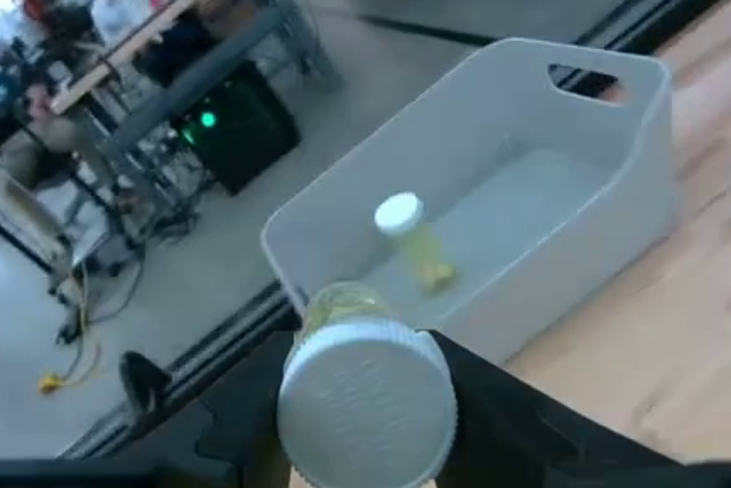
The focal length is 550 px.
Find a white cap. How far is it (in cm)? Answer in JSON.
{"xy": [399, 213], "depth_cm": 30.3}
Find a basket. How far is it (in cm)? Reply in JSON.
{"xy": [534, 162], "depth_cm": 36.5}
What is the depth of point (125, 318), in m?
2.60
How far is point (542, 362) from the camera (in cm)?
26.7
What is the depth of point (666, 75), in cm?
23.5
